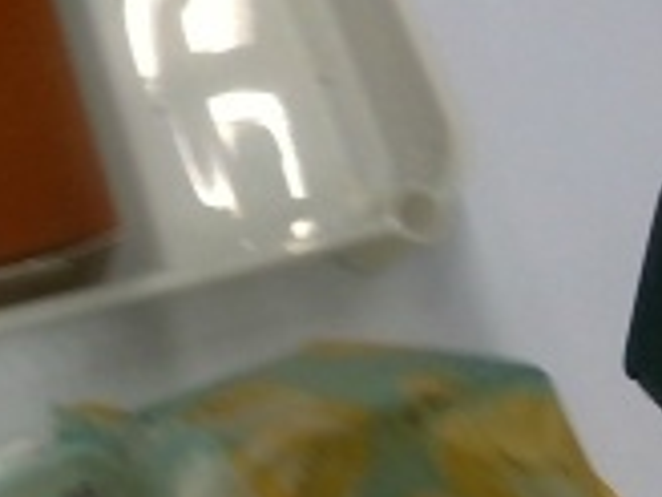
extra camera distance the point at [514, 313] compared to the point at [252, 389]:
0.115 m.
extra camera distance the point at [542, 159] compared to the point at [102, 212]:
0.121 m.
